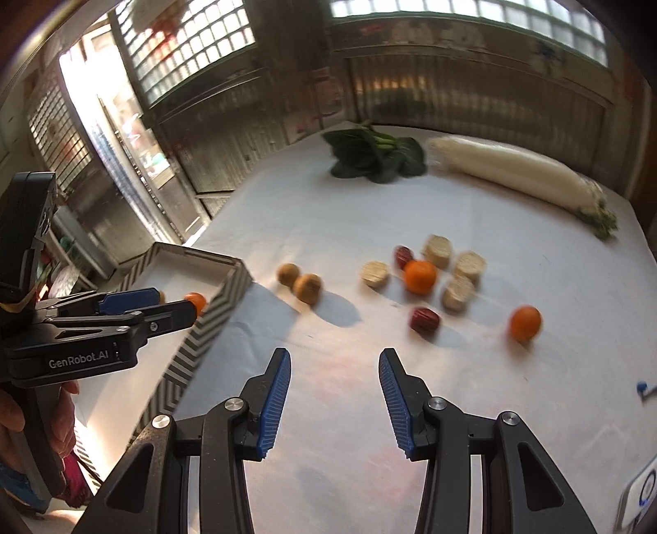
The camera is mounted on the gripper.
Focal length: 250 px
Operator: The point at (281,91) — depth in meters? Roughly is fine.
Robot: 0.50 meters
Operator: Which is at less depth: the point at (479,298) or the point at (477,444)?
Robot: the point at (477,444)
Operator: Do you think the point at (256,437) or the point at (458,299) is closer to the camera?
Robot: the point at (256,437)
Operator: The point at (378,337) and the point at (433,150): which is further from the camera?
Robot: the point at (433,150)
